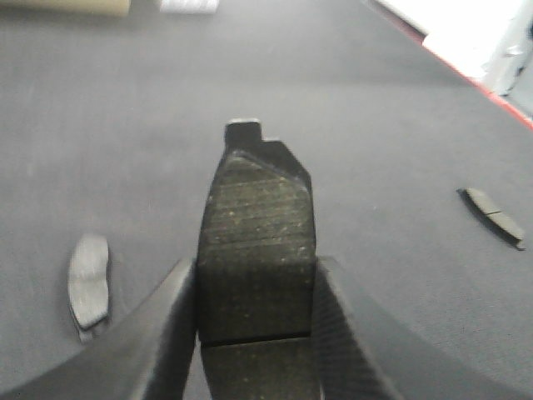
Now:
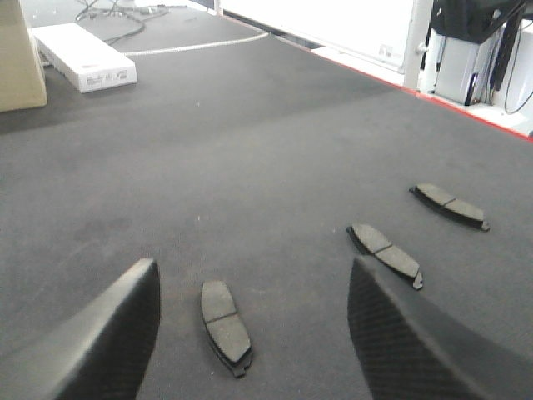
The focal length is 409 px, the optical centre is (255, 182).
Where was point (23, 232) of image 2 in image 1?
[95, 128]
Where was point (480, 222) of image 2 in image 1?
[517, 241]
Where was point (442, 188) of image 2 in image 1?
[491, 198]
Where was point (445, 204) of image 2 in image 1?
[489, 214]
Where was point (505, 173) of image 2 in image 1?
out of view
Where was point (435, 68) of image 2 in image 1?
[515, 72]
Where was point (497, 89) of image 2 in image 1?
out of view
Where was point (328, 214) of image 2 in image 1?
[373, 191]
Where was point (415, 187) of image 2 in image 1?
[464, 190]
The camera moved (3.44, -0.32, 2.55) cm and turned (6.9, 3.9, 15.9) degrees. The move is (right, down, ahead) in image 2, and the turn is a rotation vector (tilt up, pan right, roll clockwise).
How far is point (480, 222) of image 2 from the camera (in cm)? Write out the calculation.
Same point in image 1: (517, 241)
Lens distortion: small
With the camera's turn undone = (517, 241) rotated by (-6.9, -3.9, -15.9) degrees = (495, 219)
Disparity in x = 495 − 480 = 15 px
Pixels from centre = 495 − 255 = 240 px
Depth = (focal length × move right − pixels from centre × move ahead) ÷ disparity = (409 × 3.44 − 240 × 2.55) ÷ 15 = (1406.96 − 612) ÷ 15 = 794.96 ÷ 15 = 53.0 cm
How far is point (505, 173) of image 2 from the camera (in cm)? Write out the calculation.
Same point in image 1: out of view, so can't triangulate
Estimated depth ≈ 65.1 cm
